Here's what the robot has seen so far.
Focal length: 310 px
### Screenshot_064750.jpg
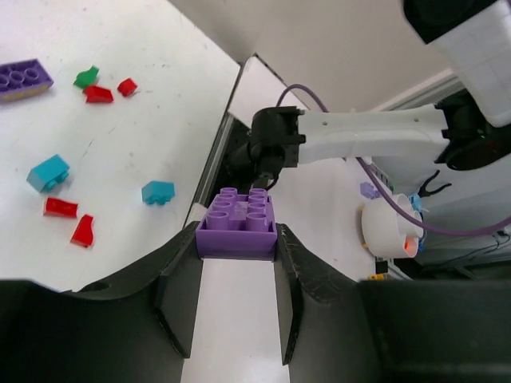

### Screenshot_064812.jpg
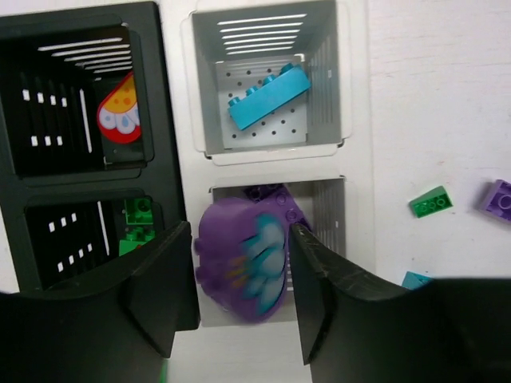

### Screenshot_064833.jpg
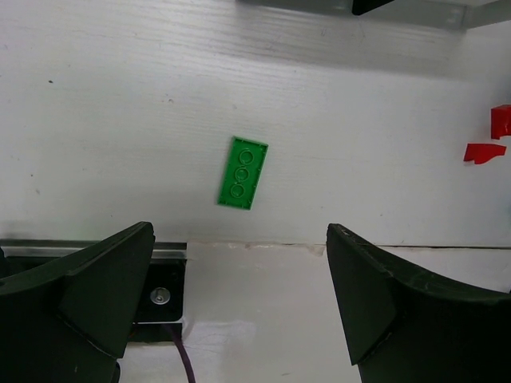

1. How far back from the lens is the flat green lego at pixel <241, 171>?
Around 11.4 in.
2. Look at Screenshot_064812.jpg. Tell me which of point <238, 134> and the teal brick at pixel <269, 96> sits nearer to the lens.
The teal brick at pixel <269, 96>.
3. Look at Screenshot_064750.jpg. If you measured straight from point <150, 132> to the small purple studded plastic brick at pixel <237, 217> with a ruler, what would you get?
Around 14.4 in.
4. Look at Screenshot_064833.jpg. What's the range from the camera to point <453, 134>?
Around 12.6 in.
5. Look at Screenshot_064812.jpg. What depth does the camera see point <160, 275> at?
Around 4.1 in.
